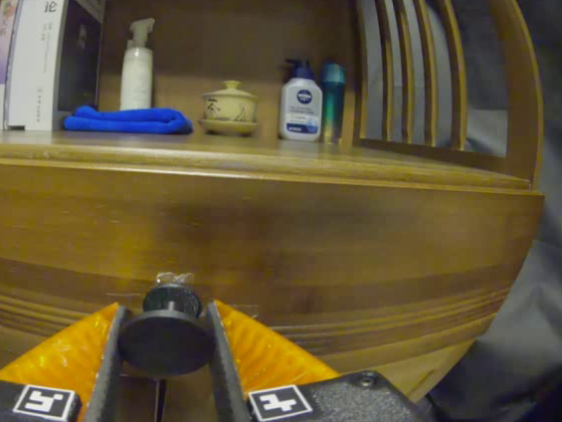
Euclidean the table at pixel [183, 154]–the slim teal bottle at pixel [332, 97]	40.4 cm
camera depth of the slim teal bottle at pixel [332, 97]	47.4 cm
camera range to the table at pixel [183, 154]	13.3 cm
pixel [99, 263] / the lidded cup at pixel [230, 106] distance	31.1 cm
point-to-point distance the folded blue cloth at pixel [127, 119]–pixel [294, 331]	28.7 cm
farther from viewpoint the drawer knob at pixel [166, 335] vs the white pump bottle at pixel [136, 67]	The white pump bottle
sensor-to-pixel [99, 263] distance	13.0 cm
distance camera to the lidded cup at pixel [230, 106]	38.3 cm
